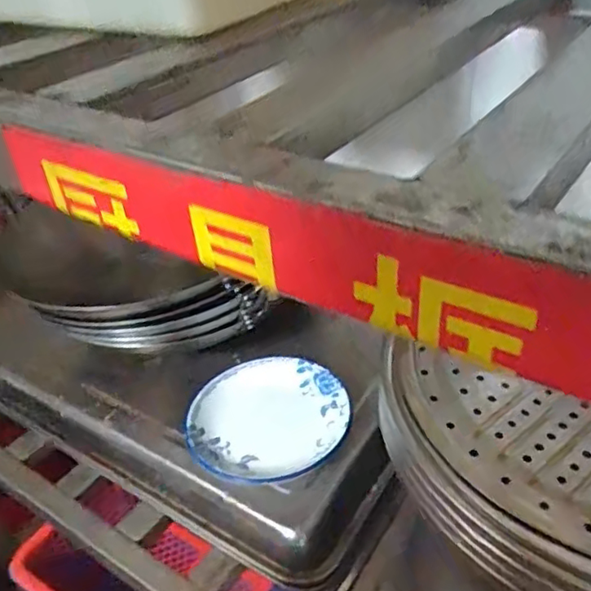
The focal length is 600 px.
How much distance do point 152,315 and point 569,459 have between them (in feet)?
1.174

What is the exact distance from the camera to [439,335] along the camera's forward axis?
0.181m

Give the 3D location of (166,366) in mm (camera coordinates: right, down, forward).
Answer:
(-147, 81, 687)

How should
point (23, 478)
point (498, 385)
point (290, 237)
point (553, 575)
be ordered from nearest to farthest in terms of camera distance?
point (290, 237) < point (553, 575) < point (498, 385) < point (23, 478)

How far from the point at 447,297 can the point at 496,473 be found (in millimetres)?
242

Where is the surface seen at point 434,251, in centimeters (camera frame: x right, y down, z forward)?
(3.9, -1.2, 16.5)

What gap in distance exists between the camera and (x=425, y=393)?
42.5 cm

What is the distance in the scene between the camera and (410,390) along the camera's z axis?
0.428m

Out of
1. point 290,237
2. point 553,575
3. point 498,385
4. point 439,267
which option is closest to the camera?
point 439,267

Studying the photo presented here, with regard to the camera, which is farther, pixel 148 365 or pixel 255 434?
pixel 148 365

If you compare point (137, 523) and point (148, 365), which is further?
point (148, 365)

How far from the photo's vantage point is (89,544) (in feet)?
1.918

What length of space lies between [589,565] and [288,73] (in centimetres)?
33.8

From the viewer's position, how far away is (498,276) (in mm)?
159

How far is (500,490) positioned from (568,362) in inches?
9.21

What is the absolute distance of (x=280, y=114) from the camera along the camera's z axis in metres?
0.393

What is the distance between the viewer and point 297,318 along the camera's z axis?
27.79 inches

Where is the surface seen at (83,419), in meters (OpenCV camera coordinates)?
(-0.224, 0.131, 0.634)

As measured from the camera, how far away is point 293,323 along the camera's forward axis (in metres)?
0.709

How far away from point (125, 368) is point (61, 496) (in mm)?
150

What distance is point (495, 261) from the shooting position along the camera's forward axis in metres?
0.156

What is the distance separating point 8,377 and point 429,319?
2.150ft

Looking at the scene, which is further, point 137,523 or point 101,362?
point 101,362
